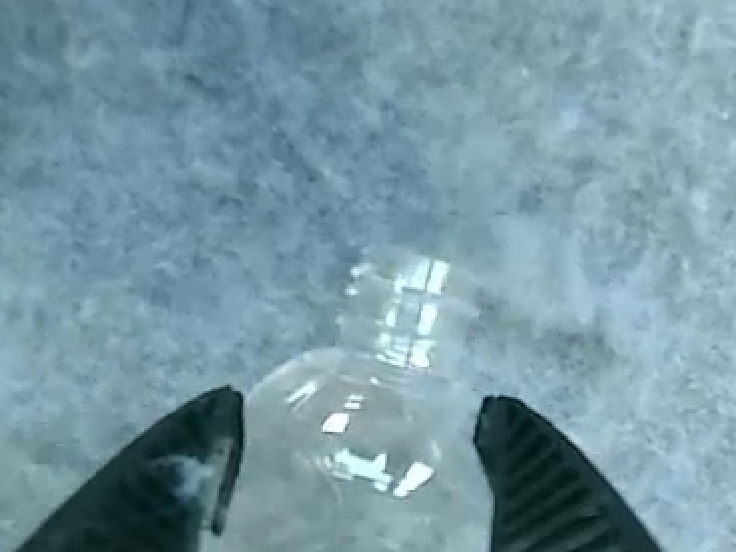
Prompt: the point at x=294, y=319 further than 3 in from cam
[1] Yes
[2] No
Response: [1]

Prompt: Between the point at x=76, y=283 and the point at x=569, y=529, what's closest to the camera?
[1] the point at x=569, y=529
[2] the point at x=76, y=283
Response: [1]

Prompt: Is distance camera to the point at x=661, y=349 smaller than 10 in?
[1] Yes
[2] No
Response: [1]

